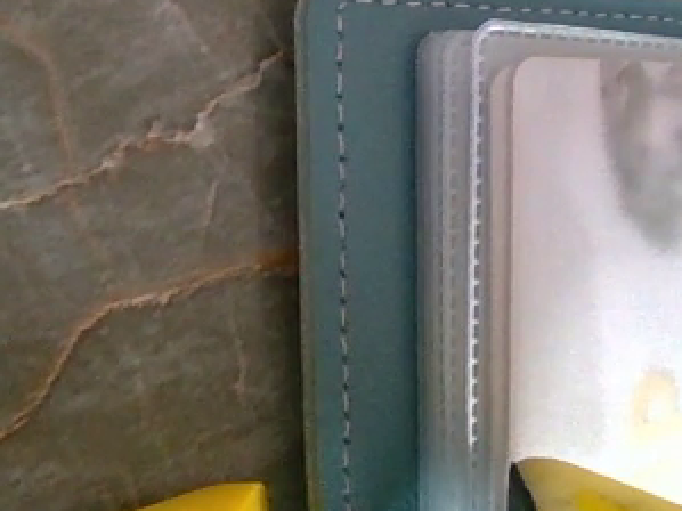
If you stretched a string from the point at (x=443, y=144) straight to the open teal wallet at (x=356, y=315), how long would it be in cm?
1.9 cm

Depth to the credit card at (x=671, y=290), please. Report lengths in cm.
10.3 cm

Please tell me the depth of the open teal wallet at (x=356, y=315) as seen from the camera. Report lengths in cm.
9.2 cm

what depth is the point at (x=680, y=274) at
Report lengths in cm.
10.3 cm

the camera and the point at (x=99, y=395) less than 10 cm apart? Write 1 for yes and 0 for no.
1

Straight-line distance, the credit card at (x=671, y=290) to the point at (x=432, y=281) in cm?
3.1 cm

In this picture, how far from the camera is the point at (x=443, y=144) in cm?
8.8 cm

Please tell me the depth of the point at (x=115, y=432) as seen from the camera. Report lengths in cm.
8.8 cm

